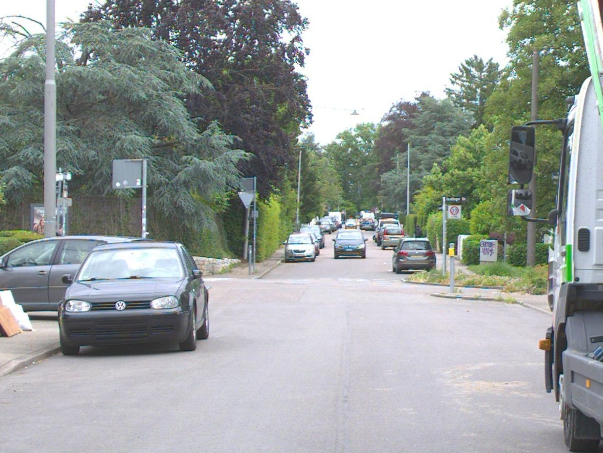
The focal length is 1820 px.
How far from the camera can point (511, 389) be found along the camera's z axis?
693 inches

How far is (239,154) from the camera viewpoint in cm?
7391

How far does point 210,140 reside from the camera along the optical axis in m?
75.9

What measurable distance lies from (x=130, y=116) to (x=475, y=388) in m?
54.8

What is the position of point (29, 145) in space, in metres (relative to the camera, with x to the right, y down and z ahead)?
(-10.36, -3.07, 69.88)

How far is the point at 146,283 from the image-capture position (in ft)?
77.2

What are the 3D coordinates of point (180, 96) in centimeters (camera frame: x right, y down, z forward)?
(-481, -513, 7272)

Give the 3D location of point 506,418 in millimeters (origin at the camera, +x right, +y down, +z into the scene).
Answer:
(1674, 1564, 14845)

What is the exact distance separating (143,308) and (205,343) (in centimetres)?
94

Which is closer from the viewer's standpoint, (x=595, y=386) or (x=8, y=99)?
(x=595, y=386)

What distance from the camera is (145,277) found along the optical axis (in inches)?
936

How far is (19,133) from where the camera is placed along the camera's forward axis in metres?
69.9

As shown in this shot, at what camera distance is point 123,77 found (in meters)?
70.0

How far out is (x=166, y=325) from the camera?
2272cm

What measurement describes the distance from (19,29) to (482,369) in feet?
181

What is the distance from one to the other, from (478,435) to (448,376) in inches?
214

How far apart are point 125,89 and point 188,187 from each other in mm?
5078

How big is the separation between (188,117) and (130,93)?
2468mm

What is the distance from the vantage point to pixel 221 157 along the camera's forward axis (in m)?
76.0
